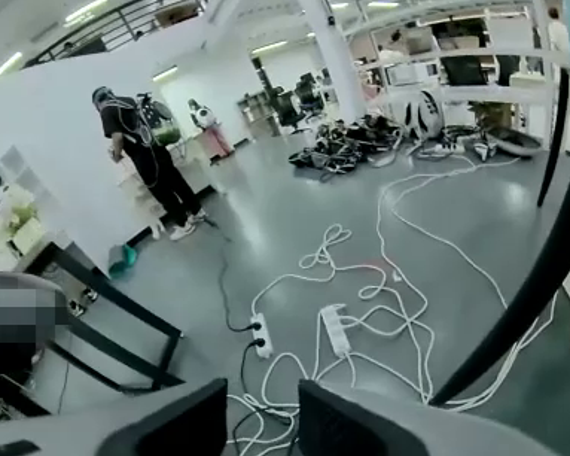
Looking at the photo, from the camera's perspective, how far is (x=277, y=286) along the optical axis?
105.8cm

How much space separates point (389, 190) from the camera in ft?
4.647

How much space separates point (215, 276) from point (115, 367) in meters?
0.810

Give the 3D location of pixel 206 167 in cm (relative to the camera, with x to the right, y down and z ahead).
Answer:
(-89.3, -71.6, 250.6)

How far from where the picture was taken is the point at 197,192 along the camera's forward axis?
2869 mm

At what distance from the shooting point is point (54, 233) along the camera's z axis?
1.875 metres

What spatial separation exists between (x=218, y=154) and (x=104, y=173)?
2.937 metres

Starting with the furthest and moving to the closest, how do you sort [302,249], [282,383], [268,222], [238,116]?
[238,116], [268,222], [302,249], [282,383]

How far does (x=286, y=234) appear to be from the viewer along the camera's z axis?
141.5 cm

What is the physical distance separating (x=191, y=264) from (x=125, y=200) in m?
1.630

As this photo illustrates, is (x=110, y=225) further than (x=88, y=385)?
Yes

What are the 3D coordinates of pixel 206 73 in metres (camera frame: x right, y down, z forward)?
(-1.684, -3.573, 4.579)

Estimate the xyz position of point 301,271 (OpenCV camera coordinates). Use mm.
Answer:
(82, 212, 1081)

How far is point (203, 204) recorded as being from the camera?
2.667 meters

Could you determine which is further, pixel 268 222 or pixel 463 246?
pixel 268 222

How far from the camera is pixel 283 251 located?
1278 mm

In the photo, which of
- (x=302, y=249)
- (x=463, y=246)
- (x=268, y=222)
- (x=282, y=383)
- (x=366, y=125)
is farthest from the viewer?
(x=366, y=125)

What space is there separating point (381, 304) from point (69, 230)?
2760mm

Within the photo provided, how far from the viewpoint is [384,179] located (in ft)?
5.095

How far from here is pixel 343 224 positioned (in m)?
1.288

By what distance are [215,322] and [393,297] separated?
31.93 inches

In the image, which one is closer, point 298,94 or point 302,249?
point 302,249

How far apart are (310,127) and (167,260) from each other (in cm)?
455.3
